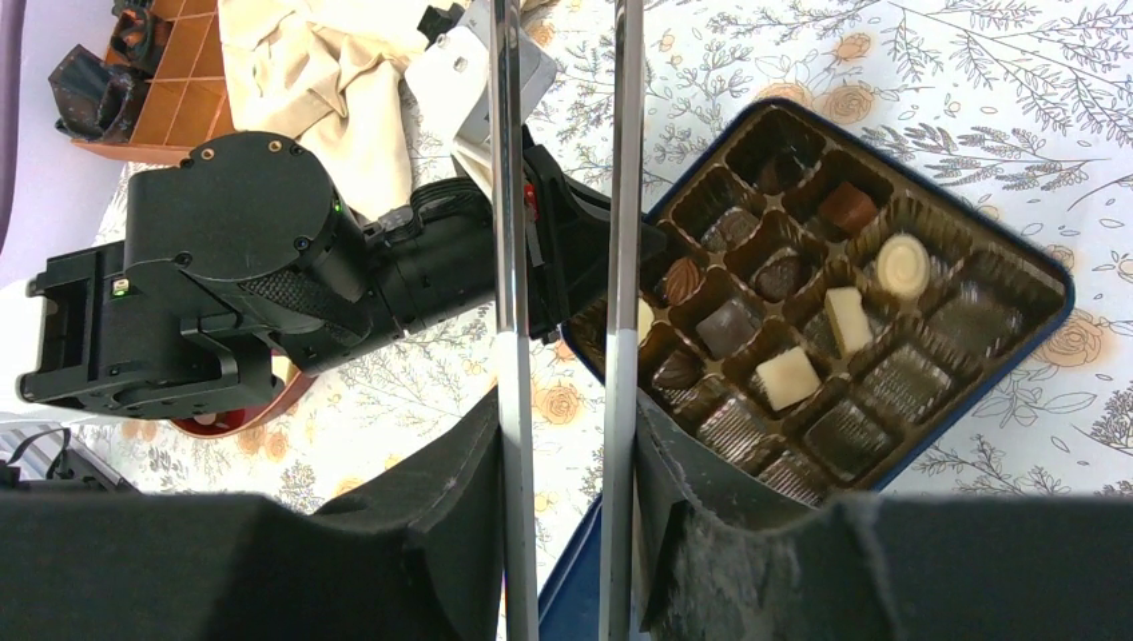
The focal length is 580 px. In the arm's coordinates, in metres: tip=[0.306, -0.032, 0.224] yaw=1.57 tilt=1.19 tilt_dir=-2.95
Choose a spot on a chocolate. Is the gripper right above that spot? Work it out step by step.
Chocolate: pixel (847, 207)
Spot straight below the gripper: (740, 447)
Error right in the picture ≈ 0.074 m
Error up in the picture ≈ 0.120 m
Picture right, in the arm's axes = (cos(yaw), sin(yaw)) = (cos(1.57), sin(1.57)) = (0.001, 1.000)
Picture up, in the arm's axes = (-sin(yaw), cos(yaw)) = (-1.000, 0.001)
Move = error right × picture right + error up × picture up = 0.074 × (0.001, 1.000) + 0.120 × (-1.000, 0.001) = (-0.120, 0.074) m
Target = tip + move = (0.306, -0.032) + (-0.120, 0.074) = (0.186, 0.042) m
Length of the move = √((-0.120)² + 0.074²) = 0.141 m
Lined up (within 0.02 m)? 0.141 ≥ 0.02, so no
